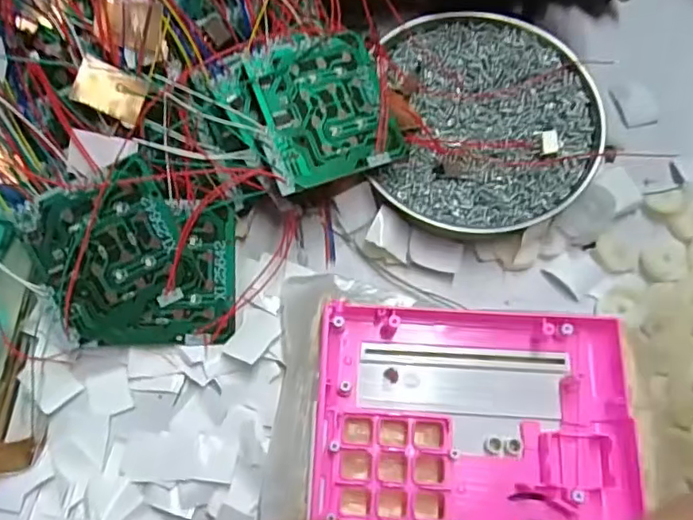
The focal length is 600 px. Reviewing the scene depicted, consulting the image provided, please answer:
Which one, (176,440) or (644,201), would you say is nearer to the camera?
(176,440)

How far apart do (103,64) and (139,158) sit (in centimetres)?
4.5

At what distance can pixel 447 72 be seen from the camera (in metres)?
0.345

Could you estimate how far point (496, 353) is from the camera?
0.281 m

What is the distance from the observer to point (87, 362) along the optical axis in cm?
30.0

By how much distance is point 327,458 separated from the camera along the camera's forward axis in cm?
25.6

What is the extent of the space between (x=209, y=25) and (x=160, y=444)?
20.3 centimetres

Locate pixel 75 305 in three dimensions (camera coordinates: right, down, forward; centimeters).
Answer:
(-13.1, 2.2, 28.2)

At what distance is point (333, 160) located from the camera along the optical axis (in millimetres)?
295

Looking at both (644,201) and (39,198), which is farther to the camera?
(644,201)

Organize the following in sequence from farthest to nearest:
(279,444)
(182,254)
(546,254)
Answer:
(546,254)
(182,254)
(279,444)

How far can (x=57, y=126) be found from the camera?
26.8 centimetres

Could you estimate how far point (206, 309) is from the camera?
0.975ft

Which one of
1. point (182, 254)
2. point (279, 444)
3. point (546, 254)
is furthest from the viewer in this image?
point (546, 254)

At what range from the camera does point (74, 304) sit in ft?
0.923

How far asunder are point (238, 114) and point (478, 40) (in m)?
0.152

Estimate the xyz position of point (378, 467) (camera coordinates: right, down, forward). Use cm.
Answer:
(1.4, 9.1, 26.3)

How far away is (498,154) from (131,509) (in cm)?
26.1

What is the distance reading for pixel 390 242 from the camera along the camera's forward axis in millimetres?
316

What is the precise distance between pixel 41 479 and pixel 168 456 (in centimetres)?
6.0

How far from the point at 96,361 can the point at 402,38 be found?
0.245 meters

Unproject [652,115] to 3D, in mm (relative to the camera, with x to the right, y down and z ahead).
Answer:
(179, -84, 358)

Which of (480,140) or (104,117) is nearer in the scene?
(104,117)
